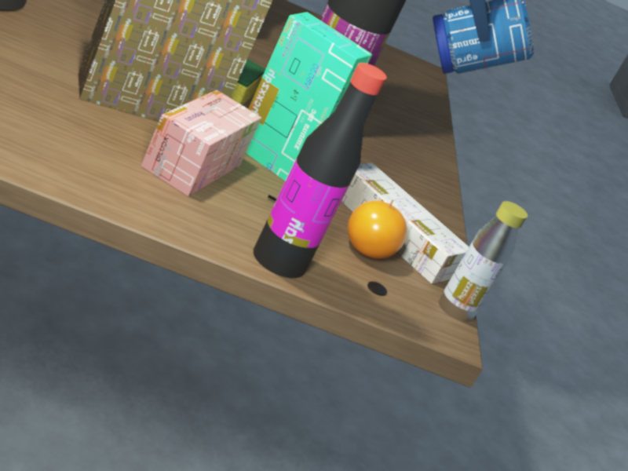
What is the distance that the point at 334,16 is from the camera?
59.24 inches

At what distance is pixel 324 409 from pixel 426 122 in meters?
0.68

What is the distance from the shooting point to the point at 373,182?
56.10 inches

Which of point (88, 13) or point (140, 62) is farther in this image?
point (88, 13)

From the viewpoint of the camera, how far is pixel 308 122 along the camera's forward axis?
1391mm

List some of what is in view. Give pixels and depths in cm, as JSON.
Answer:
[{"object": "box", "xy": [200, 142], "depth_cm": 127.5}, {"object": "coin", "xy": [377, 288], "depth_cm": 130.4}]

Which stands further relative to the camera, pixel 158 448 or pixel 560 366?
pixel 560 366

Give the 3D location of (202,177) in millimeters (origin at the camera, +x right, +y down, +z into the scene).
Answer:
(-120, -63, 1310)

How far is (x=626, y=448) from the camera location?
2544 mm

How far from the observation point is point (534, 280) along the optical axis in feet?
9.92

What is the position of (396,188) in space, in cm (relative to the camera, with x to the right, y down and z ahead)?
(9.8, -5.6, 143.9)

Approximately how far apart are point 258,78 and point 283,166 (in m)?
0.19

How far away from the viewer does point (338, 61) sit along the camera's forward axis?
135.2 cm

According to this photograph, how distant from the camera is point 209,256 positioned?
122.2 centimetres

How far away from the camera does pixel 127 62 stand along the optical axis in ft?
4.49

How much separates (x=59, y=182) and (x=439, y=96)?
2.679ft

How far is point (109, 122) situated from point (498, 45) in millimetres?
549

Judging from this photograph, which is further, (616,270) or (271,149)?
(616,270)
